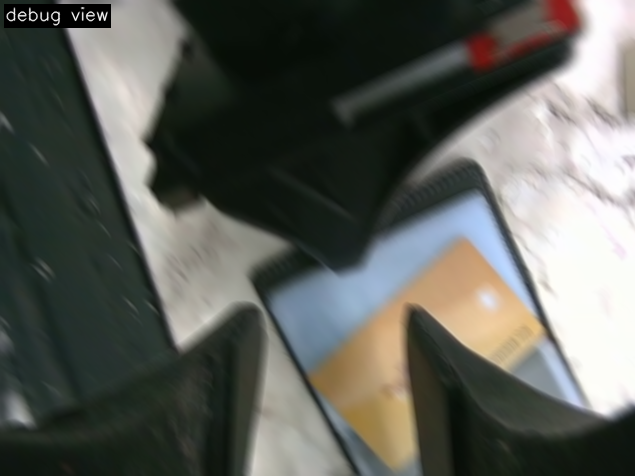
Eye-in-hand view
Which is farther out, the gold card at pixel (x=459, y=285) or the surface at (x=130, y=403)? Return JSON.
{"result": "gold card at pixel (x=459, y=285)"}
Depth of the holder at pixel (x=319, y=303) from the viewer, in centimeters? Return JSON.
{"result_cm": 21}
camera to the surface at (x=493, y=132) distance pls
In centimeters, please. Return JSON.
{"result_cm": 21}
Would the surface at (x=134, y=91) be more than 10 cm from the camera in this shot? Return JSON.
{"result": true}
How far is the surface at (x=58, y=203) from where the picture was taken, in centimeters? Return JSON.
{"result_cm": 21}
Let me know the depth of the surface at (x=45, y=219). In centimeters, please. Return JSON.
{"result_cm": 21}
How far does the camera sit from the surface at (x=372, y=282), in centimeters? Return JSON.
{"result_cm": 21}
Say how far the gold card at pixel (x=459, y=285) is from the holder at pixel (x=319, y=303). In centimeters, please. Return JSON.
{"result_cm": 6}
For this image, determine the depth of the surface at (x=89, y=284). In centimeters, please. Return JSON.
{"result_cm": 21}
